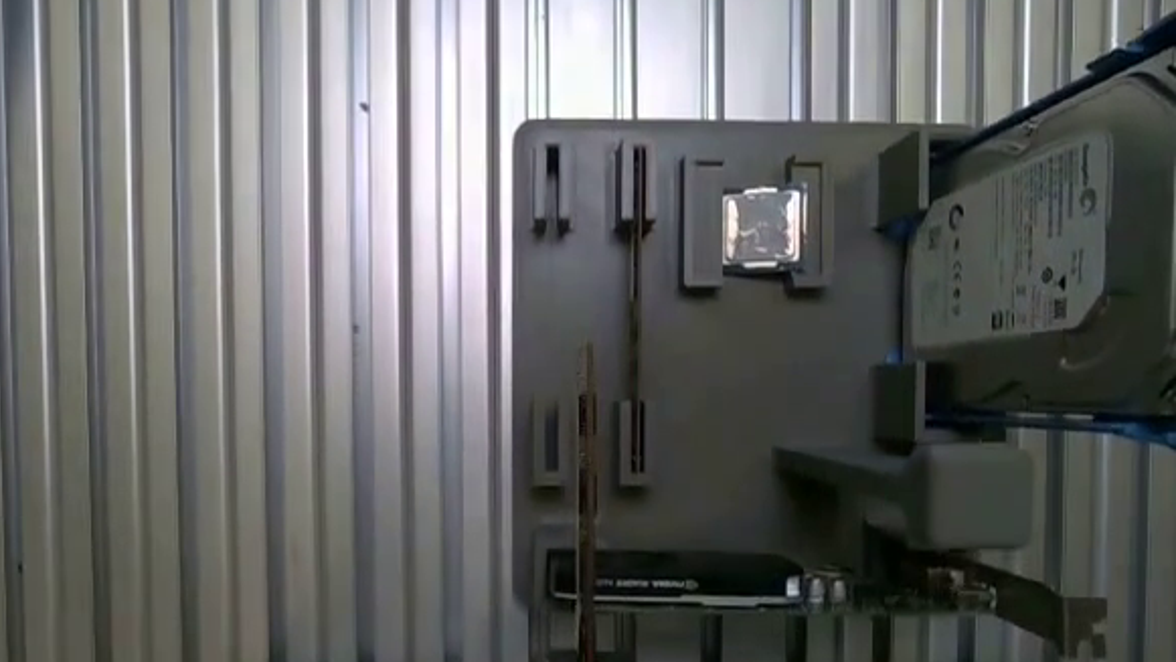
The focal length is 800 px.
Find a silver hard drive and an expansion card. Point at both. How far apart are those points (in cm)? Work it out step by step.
Silver hard drive: pixel (1035, 237), depth ≈ 26.0 cm
Expansion card: pixel (691, 577), depth ≈ 28.2 cm
Difference in the image plane ≈ 15.9 cm
Depth difference = 28.2 - 26.0 = 2.2 cm
Distance = sqrt(difference in the image plane^2 + depth difference^2) = sqrt(15.9^2 + 2.2^2) = 16.1 cm
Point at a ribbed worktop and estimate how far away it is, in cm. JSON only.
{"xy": [187, 339], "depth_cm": 35.4}
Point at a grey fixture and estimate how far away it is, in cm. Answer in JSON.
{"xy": [731, 399], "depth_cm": 35.0}
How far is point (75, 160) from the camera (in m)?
0.35
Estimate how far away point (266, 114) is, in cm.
35.1
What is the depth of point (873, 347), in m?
0.35
